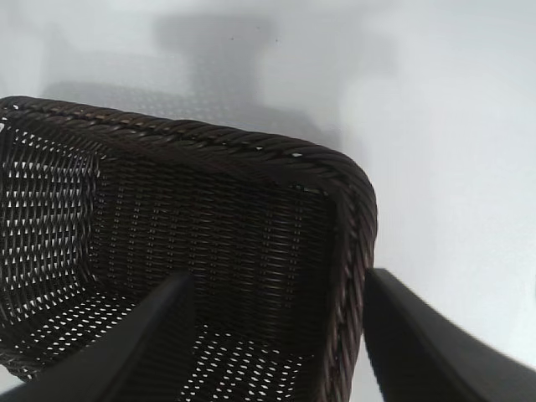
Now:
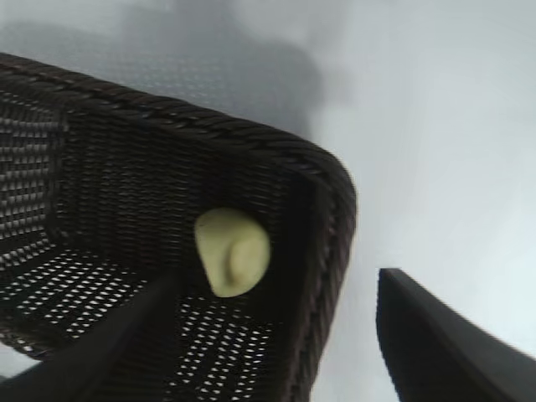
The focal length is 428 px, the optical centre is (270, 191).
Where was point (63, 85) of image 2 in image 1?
[94, 121]
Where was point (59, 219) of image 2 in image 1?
[90, 262]
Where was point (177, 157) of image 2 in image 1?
[202, 191]
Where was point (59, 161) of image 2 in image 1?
[91, 205]
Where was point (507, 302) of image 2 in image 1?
out of view
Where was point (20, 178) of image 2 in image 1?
[55, 222]
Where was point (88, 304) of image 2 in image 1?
hidden
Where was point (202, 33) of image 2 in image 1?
[221, 76]
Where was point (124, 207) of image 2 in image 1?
[152, 244]
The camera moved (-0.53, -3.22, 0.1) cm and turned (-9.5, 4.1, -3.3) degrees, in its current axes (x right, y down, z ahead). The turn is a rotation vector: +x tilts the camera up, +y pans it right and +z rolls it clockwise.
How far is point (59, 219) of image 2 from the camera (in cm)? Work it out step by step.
Match in image 1: (90, 262)
Lens distortion: small
Without the rotation = (90, 262) rotated by (9.5, -4.1, 3.3) degrees = (53, 180)
Disparity in y = 180 - 219 = -39 px
Pixels from centre = 180 - 191 = -11 px
Depth = (focal length · move down - pixels from centre · move ahead) / disparity = (428 · (-3.22) - (-11) · 0.1) / (-39) = (-1378.16 - (-1.1)) / (-39) = -1377.06 / (-39) = 35.3 cm
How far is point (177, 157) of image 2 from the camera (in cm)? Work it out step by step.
Match in image 1: (202, 191)
Lens distortion: small
Without the rotation = (202, 191) rotated by (9.5, -4.1, 3.3) degrees = (171, 114)
Disparity in y = 114 - 157 = -43 px
Pixels from centre = 114 - 191 = -77 px
Depth = (focal length · move down - pixels from centre · move ahead) / disparity = (428 · (-3.22) - (-77) · 0.1) / (-43) = (-1378.16 - (-7.7)) / (-43) = -1370.46 / (-43) = 31.9 cm
